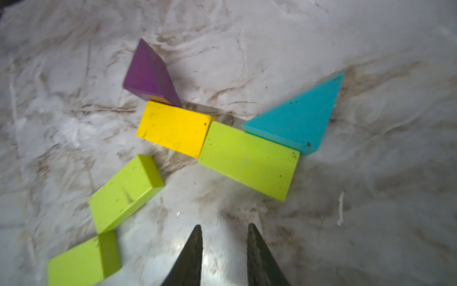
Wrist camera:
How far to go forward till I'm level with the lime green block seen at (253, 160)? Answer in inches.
0.9 in
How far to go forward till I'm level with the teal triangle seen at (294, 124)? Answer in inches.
0.6 in
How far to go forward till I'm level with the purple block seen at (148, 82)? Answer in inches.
2.3 in
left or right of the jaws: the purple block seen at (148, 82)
Left
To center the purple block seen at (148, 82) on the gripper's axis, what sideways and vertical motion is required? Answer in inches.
Left: 2.2 in, then up: 2.8 in
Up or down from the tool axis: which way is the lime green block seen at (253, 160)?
Up
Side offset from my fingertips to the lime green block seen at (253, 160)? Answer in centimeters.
Right: 1.7 cm
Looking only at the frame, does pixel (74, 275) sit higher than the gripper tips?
No
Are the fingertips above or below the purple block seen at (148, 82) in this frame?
Below
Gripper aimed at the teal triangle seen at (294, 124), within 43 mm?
No
